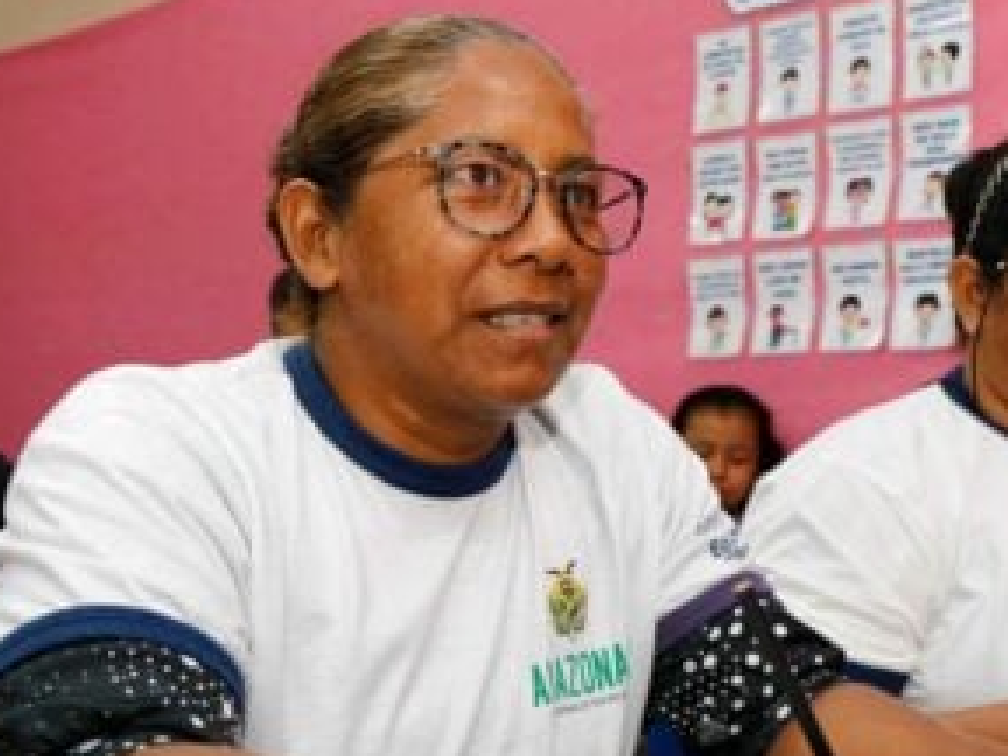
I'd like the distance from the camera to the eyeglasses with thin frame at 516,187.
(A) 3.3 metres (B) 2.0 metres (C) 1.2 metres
C
